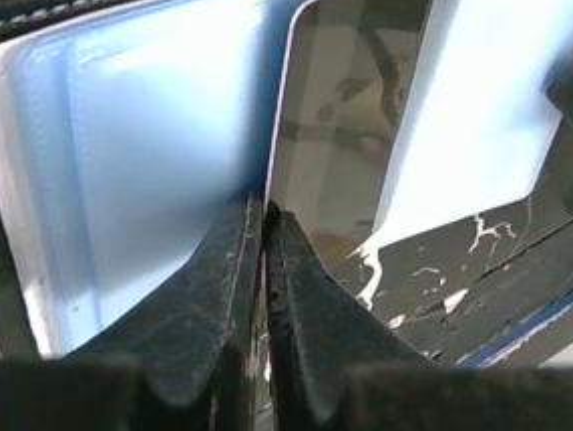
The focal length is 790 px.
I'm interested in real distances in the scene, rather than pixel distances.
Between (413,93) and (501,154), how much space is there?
5.2 centimetres

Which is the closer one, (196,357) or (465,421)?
(465,421)

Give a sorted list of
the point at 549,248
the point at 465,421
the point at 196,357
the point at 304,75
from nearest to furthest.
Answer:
the point at 465,421
the point at 196,357
the point at 304,75
the point at 549,248

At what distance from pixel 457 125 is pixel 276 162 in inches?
2.24

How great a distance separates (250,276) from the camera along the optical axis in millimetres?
107

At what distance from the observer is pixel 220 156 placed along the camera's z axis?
14.5 cm

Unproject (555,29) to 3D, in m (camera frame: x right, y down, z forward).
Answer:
(0.063, -0.043, 0.181)

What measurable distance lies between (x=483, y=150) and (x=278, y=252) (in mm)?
106

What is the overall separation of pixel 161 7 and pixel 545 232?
0.678 feet

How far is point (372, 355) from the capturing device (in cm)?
8.1

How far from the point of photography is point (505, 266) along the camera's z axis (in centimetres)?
29.0

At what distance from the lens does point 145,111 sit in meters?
0.13

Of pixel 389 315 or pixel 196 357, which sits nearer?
pixel 196 357

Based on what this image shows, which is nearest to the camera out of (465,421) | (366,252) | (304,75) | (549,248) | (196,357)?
(465,421)

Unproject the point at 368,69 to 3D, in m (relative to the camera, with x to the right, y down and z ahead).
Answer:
(0.016, -0.029, 0.153)

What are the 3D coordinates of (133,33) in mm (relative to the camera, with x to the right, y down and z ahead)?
(-23, -28, 119)

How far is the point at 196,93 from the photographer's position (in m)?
0.13

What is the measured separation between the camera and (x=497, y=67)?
181mm

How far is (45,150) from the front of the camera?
125 mm

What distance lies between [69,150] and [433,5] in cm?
7.6

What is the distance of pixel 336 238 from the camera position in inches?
7.58

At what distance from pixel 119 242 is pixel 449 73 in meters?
0.08

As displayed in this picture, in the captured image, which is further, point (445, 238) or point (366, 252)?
point (445, 238)
